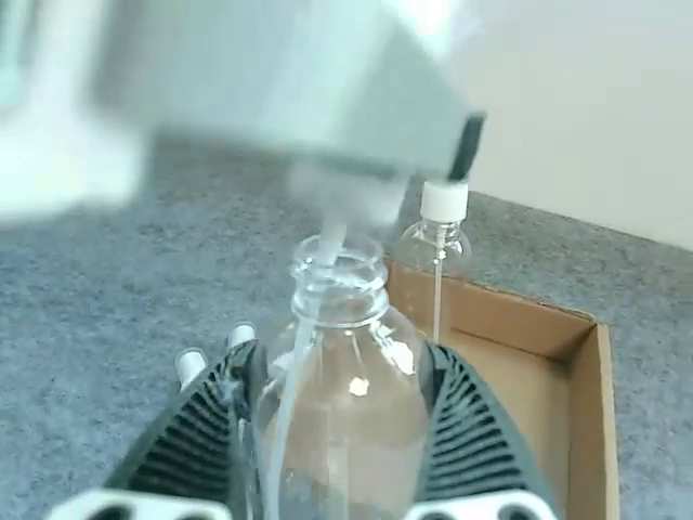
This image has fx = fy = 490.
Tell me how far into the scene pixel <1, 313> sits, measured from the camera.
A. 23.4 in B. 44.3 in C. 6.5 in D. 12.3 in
D.
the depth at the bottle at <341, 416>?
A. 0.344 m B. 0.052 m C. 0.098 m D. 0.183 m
C.
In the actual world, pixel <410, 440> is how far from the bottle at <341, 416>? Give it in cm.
1.6 cm
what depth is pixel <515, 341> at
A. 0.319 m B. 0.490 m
A.
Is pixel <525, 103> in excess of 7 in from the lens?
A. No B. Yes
B.
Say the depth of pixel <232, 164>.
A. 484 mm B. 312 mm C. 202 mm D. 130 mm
A.
